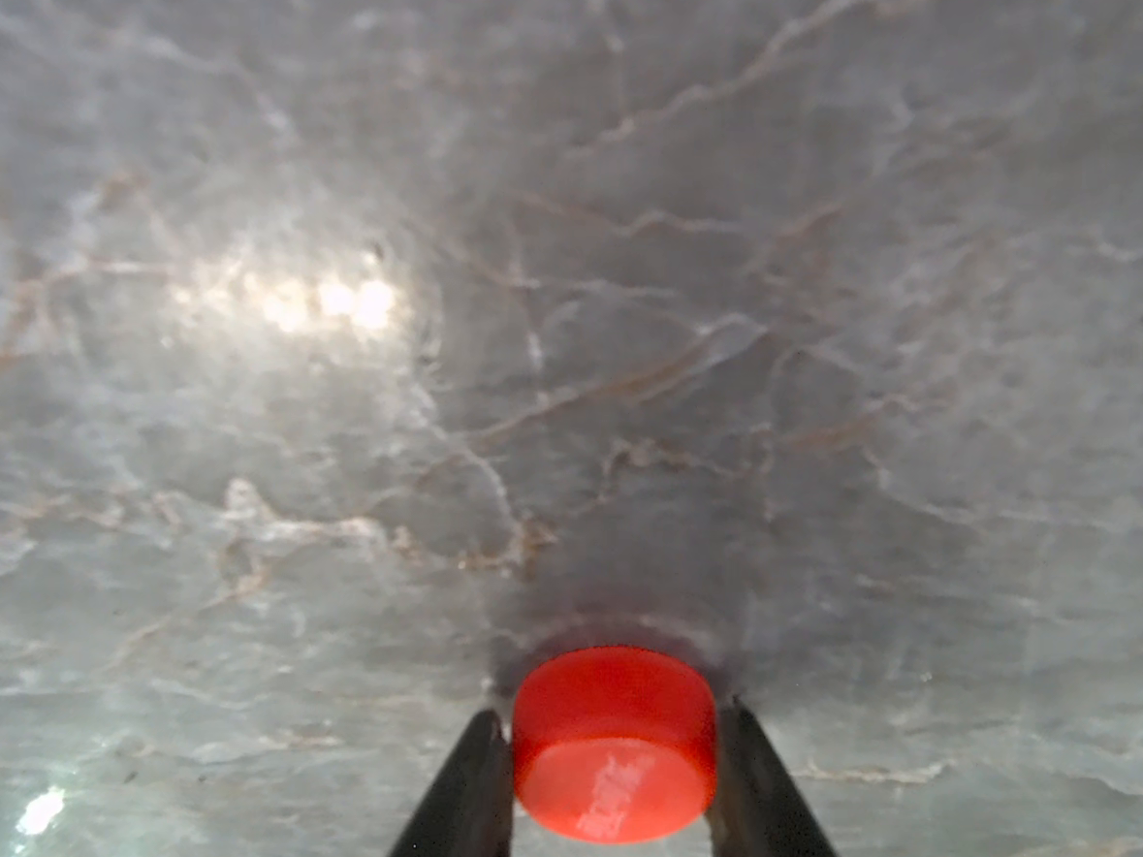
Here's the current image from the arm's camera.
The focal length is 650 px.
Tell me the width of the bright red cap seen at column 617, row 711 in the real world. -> Close to 27 mm.
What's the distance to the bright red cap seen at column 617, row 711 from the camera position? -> Roughly 83 mm.
